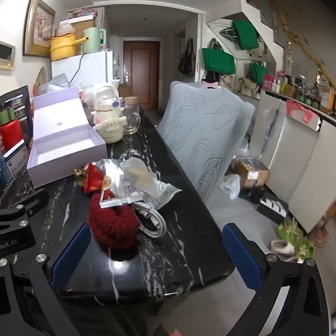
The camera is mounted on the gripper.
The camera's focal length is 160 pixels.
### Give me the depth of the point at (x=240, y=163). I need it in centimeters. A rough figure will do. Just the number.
150

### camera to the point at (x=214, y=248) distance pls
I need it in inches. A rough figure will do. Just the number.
9

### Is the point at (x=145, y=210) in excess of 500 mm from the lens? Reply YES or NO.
NO

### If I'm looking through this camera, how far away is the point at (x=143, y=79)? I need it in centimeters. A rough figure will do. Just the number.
357

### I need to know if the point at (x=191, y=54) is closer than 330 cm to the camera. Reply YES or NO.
YES

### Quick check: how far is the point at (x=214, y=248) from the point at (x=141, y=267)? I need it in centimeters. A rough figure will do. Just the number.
12

